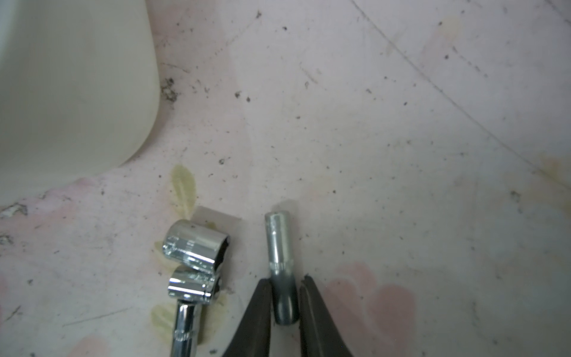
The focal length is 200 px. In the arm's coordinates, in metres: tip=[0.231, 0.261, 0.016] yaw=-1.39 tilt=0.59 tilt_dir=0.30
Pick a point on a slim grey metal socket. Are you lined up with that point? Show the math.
Slim grey metal socket: pixel (279, 244)
Spot straight below the gripper: (284, 289)
Offset right in the image ≈ -0.001 m
Offset up in the image ≈ 0.021 m
Image right, in the arm's axes = (cos(yaw), sin(yaw)) = (cos(-1.39), sin(-1.39)) = (0.180, -0.984)
Image up, in the arm's axes = (-sin(yaw), cos(yaw)) = (0.984, 0.180)
Move = offset right · image right + offset up · image up = -0.001 · (0.180, -0.984) + 0.021 · (0.984, 0.180) = (0.020, 0.005) m
Target = tip + move = (0.231, 0.261) + (0.020, 0.005) = (0.251, 0.266) m
Length of the move = √(0.020² + 0.005²) = 0.021 m
Lined up (within 0.02 m)? 0.021 ≥ 0.02, so no
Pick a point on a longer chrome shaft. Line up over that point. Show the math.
Longer chrome shaft: pixel (185, 330)
Spot straight below the gripper: (284, 289)
Offset right in the image ≈ -0.045 m
Offset up in the image ≈ -0.016 m
Image right, in the arm's axes = (cos(yaw), sin(yaw)) = (cos(-1.39), sin(-1.39)) = (0.180, -0.984)
Image up, in the arm's axes = (-sin(yaw), cos(yaw)) = (0.984, 0.180)
Move = offset right · image right + offset up · image up = -0.045 · (0.180, -0.984) + (-0.016) · (0.984, 0.180) = (-0.024, 0.041) m
Target = tip + move = (0.231, 0.261) + (-0.024, 0.041) = (0.207, 0.302) m
Length of the move = √((-0.024)² + 0.041²) = 0.048 m
Already lined up (within 0.02 m)? 0.048 ≥ 0.02, so no
